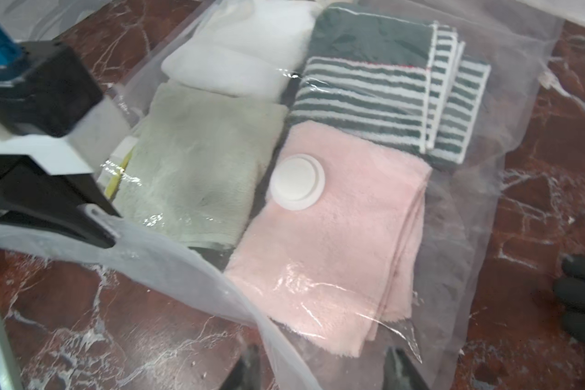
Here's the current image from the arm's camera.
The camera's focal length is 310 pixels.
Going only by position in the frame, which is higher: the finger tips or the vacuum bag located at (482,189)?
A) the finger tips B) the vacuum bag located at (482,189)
B
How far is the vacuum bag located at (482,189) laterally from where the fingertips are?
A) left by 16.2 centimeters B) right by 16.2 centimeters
B
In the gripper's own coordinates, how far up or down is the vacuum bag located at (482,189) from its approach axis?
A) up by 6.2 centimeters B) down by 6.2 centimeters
B
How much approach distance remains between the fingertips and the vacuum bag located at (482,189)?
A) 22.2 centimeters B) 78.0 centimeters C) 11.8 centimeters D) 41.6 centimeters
A
